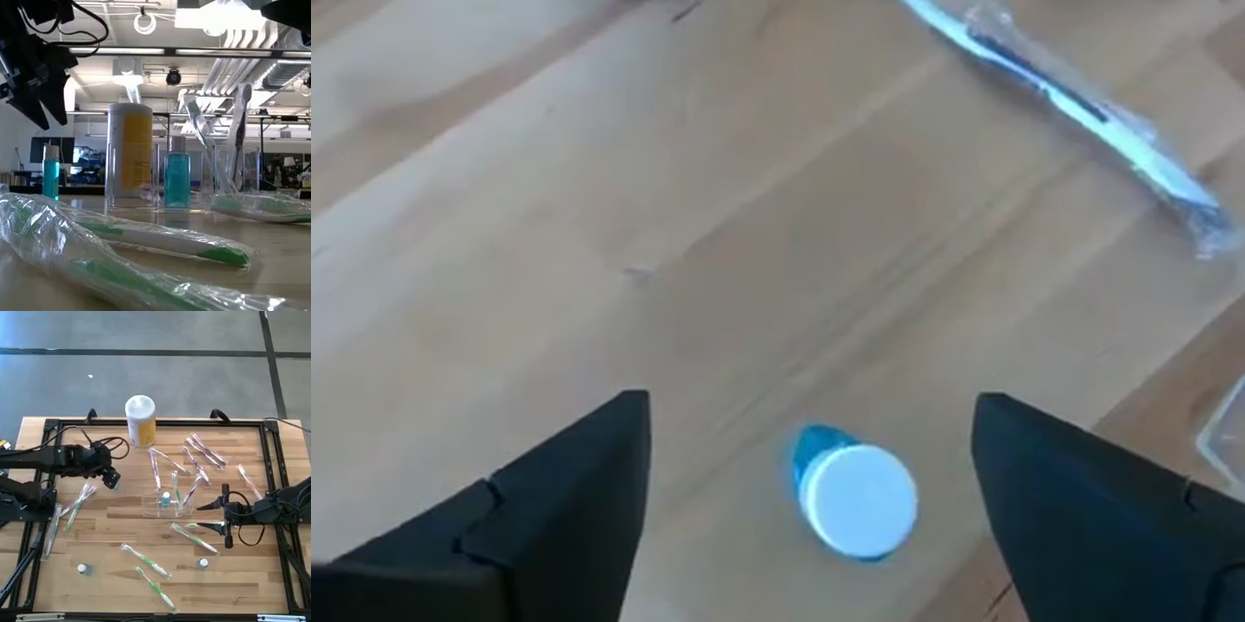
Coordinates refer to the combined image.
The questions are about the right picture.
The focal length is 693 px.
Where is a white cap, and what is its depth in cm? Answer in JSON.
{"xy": [860, 499], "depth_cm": 14.2}
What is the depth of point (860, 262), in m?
0.248
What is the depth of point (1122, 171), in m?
0.258
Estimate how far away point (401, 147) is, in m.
0.251
